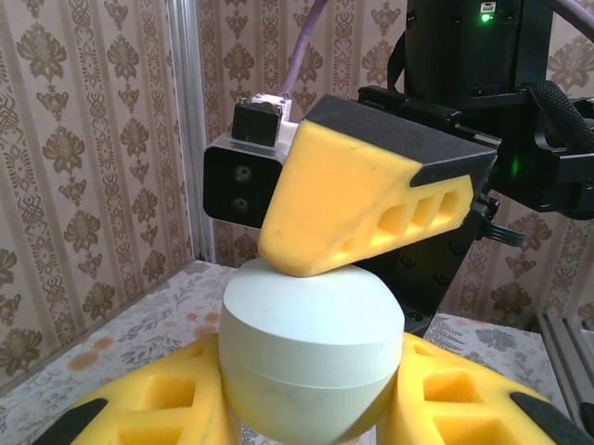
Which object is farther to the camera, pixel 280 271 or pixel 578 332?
pixel 578 332

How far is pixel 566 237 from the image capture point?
601 millimetres

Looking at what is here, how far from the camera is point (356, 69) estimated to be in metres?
0.64

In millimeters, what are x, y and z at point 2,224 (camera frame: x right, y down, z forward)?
(-404, 2, 485)

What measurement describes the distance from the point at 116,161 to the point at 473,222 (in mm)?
654

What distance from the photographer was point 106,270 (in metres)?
0.66

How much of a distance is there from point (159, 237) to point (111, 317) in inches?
7.34

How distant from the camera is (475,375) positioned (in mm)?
68

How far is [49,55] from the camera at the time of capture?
51.0 cm

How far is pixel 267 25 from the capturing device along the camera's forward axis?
670mm

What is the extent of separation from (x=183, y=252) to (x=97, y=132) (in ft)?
1.13

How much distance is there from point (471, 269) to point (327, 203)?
68.2 centimetres

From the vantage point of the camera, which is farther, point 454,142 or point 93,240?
point 93,240

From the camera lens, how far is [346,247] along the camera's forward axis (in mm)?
82

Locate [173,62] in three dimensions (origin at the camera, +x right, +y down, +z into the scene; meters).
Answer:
(-0.259, -0.327, 0.732)

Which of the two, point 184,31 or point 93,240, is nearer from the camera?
point 93,240

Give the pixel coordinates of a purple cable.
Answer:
[309, 32]

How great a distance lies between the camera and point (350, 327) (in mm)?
65
